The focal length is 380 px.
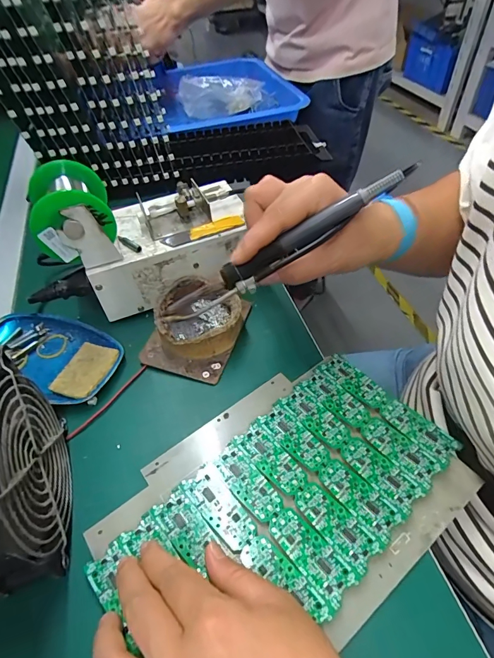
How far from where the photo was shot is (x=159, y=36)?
64.1cm

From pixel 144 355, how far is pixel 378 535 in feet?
0.804

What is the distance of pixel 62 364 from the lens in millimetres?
370

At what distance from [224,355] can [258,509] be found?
14.5cm

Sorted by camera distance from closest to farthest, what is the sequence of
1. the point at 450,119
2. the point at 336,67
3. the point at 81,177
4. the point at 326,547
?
the point at 326,547
the point at 81,177
the point at 336,67
the point at 450,119

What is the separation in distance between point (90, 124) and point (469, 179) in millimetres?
448

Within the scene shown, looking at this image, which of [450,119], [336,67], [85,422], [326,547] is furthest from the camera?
[450,119]

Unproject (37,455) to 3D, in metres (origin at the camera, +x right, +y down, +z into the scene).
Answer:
(-0.139, 0.084, 0.249)

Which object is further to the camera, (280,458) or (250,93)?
(250,93)

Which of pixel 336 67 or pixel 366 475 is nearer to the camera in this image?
pixel 366 475

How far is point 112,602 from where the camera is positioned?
0.772ft

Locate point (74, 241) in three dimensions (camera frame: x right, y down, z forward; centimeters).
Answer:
(-15.2, -7.7, 33.0)

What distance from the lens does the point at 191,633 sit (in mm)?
179

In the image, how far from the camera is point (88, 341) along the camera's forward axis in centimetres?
38.5

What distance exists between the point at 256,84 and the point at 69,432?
0.767 metres

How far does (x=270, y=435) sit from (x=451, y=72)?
2.779 meters

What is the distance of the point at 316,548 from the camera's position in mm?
250

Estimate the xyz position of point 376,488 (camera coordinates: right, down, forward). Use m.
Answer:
(0.094, 0.116, 0.274)

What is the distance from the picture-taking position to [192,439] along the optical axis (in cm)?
31.1

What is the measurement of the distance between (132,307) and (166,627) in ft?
0.920

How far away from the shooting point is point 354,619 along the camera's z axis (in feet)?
0.752

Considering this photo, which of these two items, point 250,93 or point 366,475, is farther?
point 250,93

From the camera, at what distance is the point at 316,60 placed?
745 millimetres
